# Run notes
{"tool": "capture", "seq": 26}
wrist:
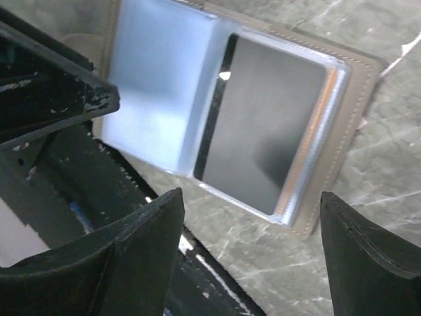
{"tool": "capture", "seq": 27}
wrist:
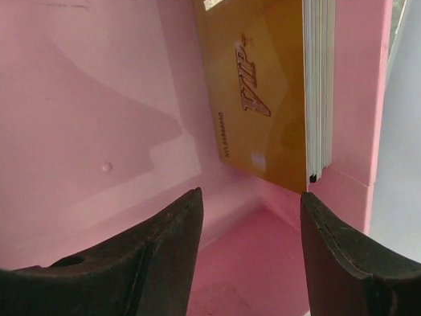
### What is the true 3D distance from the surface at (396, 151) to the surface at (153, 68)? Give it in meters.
Approximately 0.250 m.

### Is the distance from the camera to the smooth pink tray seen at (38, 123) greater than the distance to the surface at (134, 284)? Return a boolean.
True

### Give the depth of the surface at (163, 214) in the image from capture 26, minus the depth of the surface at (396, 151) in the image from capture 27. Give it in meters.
-0.180 m.

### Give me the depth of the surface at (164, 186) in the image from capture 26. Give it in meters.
Approximately 0.244 m.

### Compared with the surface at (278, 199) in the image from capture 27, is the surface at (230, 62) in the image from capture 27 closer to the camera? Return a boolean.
True

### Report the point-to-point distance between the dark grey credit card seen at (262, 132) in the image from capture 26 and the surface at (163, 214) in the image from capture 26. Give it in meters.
Approximately 0.088 m.

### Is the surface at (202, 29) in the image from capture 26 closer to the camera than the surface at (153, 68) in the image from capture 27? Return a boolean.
False

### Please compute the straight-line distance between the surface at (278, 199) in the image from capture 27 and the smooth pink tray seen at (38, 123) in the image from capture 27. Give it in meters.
Approximately 0.131 m.

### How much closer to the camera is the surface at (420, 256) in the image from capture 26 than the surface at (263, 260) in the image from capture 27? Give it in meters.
0.125 m.

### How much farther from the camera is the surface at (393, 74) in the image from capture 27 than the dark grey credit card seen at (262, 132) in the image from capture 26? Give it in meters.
0.107 m.

